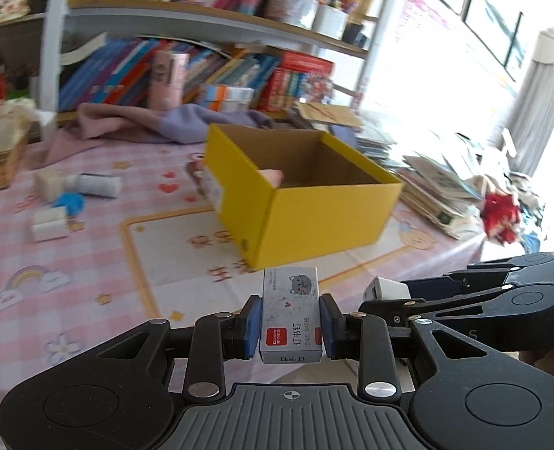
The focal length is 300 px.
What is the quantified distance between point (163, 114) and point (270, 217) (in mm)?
448

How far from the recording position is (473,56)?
1.635m

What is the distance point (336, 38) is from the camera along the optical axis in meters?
0.808

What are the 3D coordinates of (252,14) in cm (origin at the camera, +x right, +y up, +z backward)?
(-7.5, 57.7, -68.3)

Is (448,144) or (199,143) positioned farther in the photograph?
(448,144)

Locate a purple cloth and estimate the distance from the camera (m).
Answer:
[151,124], 0.601 m

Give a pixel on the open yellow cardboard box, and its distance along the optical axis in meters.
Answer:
(321, 225), 0.391 meters

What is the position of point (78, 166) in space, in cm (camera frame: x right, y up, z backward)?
(-38.6, 11.4, -48.6)

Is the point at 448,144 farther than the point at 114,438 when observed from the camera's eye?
Yes

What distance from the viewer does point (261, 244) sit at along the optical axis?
14.00 inches

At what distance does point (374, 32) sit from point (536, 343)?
1.053m

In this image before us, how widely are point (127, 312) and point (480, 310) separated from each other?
0.307 metres

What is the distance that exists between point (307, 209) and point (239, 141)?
21.5 centimetres

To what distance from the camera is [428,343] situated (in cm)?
7.4

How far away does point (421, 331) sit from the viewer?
0.082 meters

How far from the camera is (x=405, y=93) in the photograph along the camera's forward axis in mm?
1531

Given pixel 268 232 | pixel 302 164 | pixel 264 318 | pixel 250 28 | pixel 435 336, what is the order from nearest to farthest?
1. pixel 435 336
2. pixel 264 318
3. pixel 268 232
4. pixel 302 164
5. pixel 250 28

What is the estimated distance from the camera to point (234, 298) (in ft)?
1.106

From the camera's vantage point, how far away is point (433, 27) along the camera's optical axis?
1.303 metres

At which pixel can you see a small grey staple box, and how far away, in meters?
[290,305], 0.131 meters
